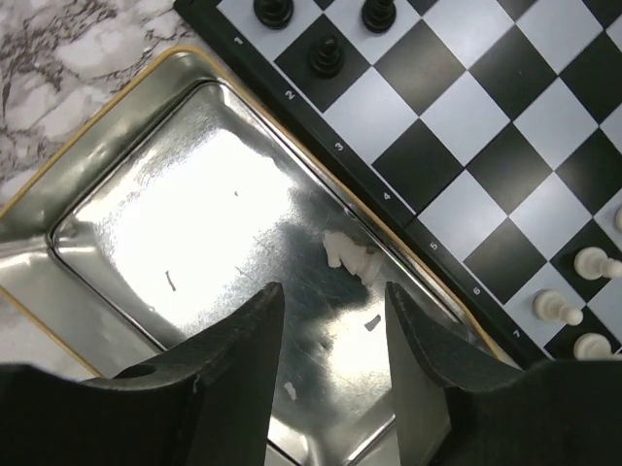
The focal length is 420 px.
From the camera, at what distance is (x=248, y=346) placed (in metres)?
0.10

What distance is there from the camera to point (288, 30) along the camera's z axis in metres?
0.19

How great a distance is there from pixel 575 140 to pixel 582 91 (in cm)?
2.3

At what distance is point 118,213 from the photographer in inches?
8.19

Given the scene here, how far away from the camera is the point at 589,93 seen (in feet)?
0.62

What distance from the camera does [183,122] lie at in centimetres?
20.4

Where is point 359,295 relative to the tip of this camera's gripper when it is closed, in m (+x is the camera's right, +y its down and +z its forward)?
(0.016, 0.011, 0.063)

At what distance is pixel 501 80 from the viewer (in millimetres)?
189

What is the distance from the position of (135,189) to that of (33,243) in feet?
0.15

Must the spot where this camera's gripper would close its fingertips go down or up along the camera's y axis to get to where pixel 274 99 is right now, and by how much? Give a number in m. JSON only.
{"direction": "up", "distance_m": 0.080}

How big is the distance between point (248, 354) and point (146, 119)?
0.436 ft

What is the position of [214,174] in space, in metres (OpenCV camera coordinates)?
(-0.045, -0.028, 0.207)

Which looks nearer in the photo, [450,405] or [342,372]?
[450,405]

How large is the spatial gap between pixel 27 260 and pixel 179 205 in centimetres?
6.4

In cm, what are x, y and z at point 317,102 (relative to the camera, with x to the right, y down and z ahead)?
(0.3, -5.9, 19.0)

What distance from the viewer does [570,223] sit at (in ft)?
0.64

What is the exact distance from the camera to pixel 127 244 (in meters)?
0.21

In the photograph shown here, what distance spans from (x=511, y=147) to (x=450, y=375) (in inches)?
6.26

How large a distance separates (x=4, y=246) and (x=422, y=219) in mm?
174

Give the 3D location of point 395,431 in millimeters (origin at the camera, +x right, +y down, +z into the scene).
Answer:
(45, 105, 217)

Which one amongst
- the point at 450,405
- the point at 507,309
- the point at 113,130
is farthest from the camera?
the point at 507,309

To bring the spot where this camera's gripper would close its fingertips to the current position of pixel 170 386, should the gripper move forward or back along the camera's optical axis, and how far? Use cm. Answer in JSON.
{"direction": "back", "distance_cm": 8.9}

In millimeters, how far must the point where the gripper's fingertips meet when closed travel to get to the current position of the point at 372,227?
64

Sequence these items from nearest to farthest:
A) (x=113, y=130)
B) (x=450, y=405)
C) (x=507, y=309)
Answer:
(x=450, y=405) → (x=113, y=130) → (x=507, y=309)

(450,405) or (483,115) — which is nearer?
(450,405)

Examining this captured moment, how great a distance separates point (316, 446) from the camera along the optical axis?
0.22m

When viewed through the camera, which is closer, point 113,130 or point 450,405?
point 450,405
